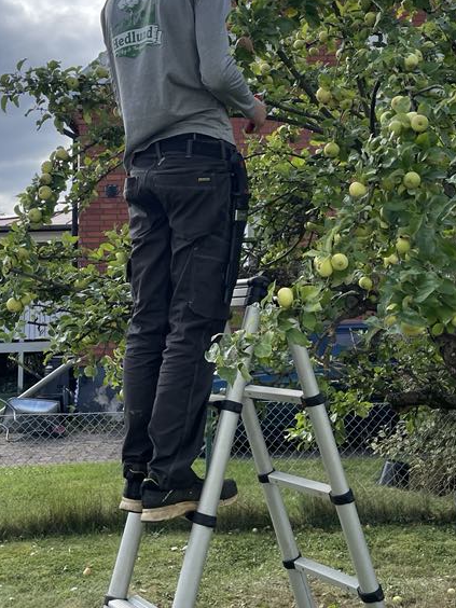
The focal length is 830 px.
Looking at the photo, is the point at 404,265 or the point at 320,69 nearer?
the point at 404,265

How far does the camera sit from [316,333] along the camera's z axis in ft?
7.48

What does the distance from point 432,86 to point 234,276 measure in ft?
2.73

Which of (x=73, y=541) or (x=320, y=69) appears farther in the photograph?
(x=73, y=541)

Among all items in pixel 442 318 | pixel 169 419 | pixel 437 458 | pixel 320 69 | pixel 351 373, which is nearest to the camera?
pixel 442 318

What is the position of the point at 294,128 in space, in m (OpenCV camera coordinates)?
(0.35, -0.91, 4.24)

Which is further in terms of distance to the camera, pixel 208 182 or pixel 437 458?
pixel 437 458

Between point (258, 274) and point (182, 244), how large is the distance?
2.00 feet

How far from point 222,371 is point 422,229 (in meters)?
0.58

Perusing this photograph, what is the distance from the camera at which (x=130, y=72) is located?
274cm

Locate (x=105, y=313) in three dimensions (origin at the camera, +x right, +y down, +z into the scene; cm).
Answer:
(-51, 3, 351)

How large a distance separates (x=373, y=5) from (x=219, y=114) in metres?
0.97

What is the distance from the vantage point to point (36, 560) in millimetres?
6722

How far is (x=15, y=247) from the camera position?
3280 mm

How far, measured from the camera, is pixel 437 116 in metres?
2.01

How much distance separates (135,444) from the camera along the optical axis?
266cm

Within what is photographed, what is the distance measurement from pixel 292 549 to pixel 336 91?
66.1 inches

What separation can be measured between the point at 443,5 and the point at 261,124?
39.8 inches

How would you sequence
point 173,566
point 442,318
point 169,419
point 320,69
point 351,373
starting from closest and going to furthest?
point 442,318
point 169,419
point 320,69
point 351,373
point 173,566

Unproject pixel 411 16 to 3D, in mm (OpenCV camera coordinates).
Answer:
(736, -1150, 3239)

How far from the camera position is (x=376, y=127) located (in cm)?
274

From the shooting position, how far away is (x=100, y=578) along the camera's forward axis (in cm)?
616

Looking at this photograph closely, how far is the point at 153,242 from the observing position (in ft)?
8.83
